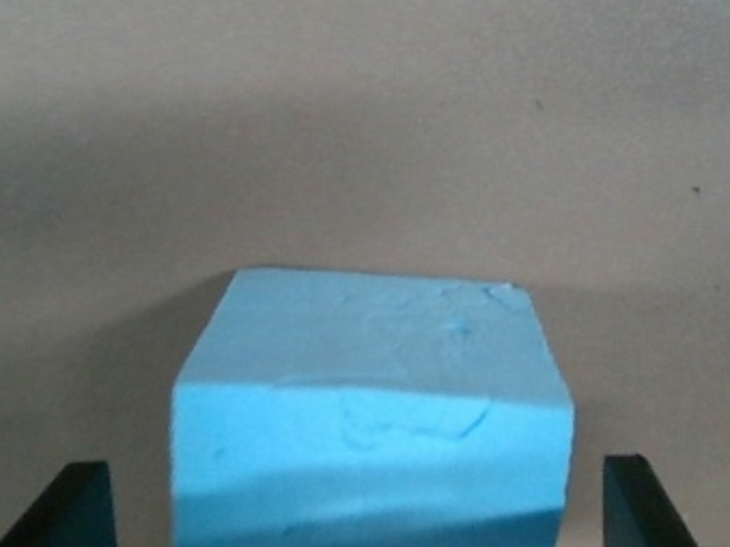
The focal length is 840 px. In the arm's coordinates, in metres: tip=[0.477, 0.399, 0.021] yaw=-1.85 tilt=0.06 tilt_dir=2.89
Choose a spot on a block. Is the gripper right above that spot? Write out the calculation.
Block: pixel (373, 425)
Where the gripper would land: (359, 474)
Gap right in the picture ≈ 0.005 m
Gap up in the picture ≈ 0.029 m
Picture right, in the arm's axes = (cos(yaw), sin(yaw)) = (cos(-1.85), sin(-1.85)) = (-0.276, -0.961)
Picture up, in the arm's axes = (-sin(yaw), cos(yaw)) = (0.961, -0.276)
Move = gap right · picture right + gap up · picture up = 0.005 · (-0.276, -0.961) + 0.029 · (0.961, -0.276) = (0.026, -0.013) m
New position = tip + move = (0.477, 0.399) + (0.026, -0.013) = (0.503, 0.386) m
Length of the move = √(0.026² + (-0.013)²) = 0.029 m
Lined up (within 0.02 m)? 0.029 ≥ 0.02, so no
